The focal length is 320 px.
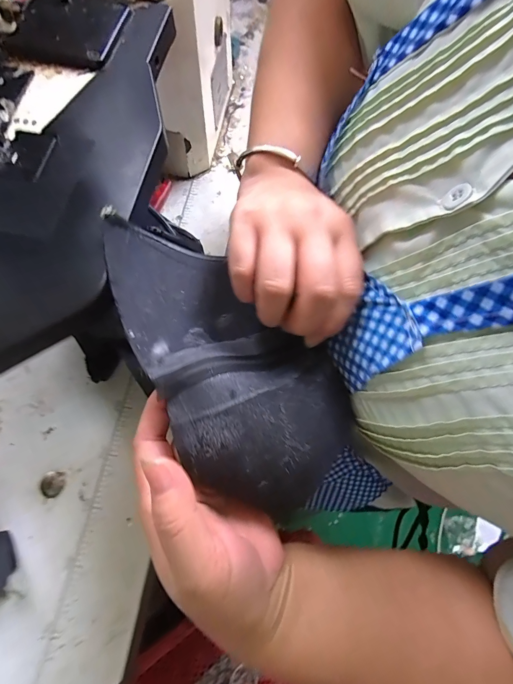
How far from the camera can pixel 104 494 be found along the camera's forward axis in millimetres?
325

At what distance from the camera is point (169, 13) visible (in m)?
0.283

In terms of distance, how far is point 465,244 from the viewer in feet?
0.499

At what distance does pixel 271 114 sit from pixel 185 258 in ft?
0.413

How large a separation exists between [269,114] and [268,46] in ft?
0.184

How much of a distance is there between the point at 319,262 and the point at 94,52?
256mm

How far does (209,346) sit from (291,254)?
0.074 metres

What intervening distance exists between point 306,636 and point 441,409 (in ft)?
0.462

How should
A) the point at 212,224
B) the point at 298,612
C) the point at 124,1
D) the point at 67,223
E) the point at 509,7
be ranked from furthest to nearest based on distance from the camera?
the point at 212,224 > the point at 124,1 > the point at 67,223 > the point at 298,612 > the point at 509,7

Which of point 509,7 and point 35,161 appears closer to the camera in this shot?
point 509,7

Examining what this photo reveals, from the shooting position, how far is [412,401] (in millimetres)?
163

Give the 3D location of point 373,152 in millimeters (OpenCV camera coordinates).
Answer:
(68, -110, 188)

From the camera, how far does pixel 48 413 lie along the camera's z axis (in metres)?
0.348

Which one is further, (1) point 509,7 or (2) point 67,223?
(2) point 67,223

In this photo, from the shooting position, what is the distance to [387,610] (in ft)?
0.631

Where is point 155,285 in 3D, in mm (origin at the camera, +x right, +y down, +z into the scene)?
(-68, -38, 216)

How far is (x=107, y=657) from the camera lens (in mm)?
280

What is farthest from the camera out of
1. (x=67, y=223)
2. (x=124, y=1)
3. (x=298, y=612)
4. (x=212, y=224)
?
(x=212, y=224)

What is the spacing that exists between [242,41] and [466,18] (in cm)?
56.0

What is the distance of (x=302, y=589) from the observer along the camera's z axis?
18.3cm

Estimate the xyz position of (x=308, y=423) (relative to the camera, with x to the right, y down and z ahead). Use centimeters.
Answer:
(3.1, 4.9, 19.3)

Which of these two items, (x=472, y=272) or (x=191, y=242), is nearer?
(x=472, y=272)

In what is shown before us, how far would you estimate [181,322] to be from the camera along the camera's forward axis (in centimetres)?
21.2
